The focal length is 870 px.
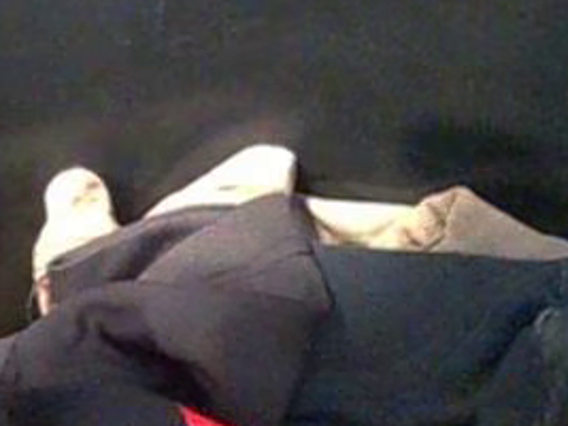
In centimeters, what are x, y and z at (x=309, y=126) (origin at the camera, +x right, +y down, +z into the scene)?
(0.7, -2.4, 25.1)

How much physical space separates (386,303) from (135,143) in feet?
0.299

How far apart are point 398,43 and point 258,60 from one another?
0.039 m

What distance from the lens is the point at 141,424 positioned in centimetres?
18.6

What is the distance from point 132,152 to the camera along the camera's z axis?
26.2 centimetres

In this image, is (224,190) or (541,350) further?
(224,190)

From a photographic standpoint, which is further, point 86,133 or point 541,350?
point 86,133

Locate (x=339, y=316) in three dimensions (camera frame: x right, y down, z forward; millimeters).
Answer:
(13, 26, 220)

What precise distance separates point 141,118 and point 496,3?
104mm

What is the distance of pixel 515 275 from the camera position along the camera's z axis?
223 mm

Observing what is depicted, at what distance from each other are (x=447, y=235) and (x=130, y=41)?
10.1cm

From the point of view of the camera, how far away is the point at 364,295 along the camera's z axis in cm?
22.4

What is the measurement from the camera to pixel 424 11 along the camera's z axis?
215mm

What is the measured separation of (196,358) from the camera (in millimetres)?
203

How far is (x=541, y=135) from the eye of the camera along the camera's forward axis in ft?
0.748

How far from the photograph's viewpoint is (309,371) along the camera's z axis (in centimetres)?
21.2

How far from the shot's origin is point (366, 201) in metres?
0.260

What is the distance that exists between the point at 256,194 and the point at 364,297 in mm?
48

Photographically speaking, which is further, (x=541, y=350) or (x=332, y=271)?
(x=332, y=271)

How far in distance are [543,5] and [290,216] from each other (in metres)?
0.084

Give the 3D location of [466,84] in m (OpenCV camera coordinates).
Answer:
(0.045, -0.032, 0.225)
